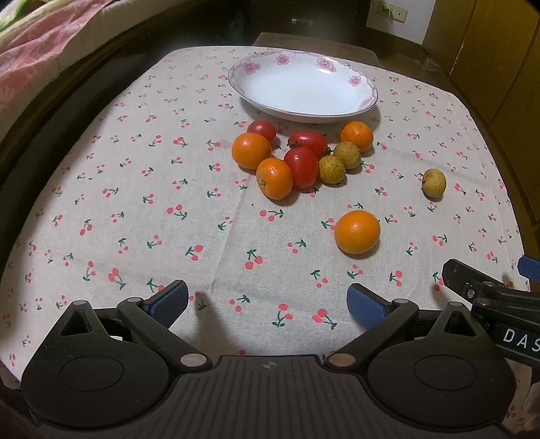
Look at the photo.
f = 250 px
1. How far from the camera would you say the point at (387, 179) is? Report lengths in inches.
9.2 in.
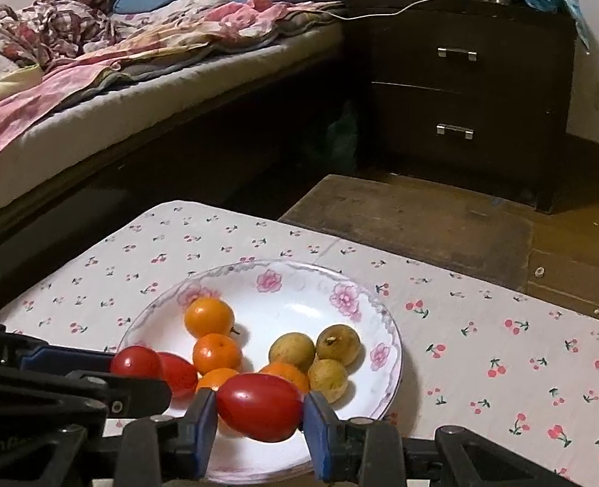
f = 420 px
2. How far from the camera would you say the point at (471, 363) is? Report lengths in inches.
10.6 in.
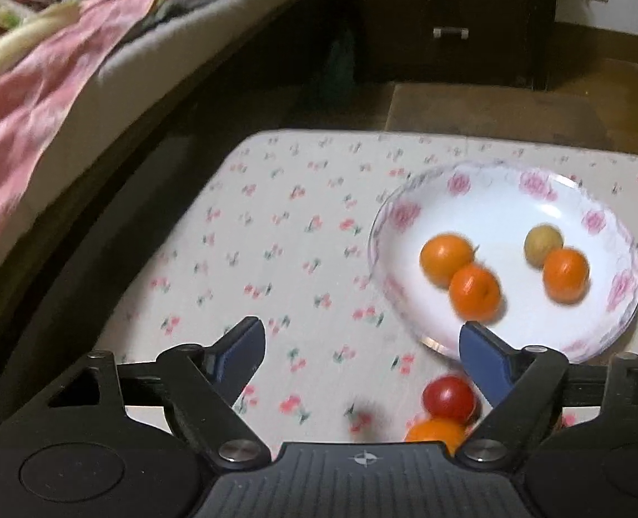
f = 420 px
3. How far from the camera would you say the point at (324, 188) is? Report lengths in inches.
14.4 in.
